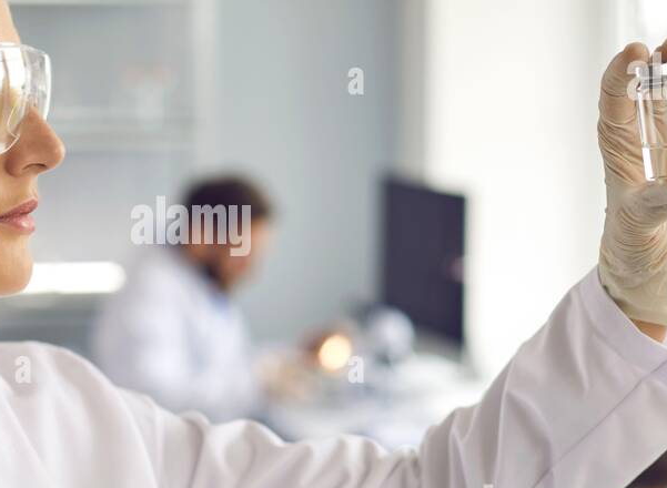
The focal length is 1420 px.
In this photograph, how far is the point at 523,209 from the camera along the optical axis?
6.67 ft

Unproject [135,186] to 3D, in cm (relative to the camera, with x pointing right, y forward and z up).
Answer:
(-48, 341, 14)

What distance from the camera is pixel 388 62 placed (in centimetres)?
252

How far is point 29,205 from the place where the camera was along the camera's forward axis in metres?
0.74

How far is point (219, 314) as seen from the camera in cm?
320

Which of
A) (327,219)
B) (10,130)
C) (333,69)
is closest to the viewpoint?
(10,130)

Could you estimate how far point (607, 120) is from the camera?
718 millimetres

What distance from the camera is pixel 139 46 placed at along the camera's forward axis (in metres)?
3.46

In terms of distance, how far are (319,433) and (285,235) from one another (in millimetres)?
561

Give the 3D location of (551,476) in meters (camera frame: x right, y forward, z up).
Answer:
(0.12, 0.80, -0.13)

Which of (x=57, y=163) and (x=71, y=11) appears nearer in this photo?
(x=57, y=163)

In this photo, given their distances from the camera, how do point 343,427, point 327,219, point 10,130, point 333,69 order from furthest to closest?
point 327,219, point 343,427, point 333,69, point 10,130

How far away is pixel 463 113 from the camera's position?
240 centimetres

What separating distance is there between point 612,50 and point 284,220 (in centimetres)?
138

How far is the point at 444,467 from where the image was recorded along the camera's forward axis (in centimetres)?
84

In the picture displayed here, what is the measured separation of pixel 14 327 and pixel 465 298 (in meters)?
1.04

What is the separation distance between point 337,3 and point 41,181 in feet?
2.42

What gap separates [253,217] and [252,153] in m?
0.41

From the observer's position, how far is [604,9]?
186cm

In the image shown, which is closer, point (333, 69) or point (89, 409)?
point (89, 409)

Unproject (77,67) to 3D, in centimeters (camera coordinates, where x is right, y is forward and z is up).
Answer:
(-62, 340, 43)

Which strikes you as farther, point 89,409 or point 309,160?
point 309,160

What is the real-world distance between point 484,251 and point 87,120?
3.45 ft
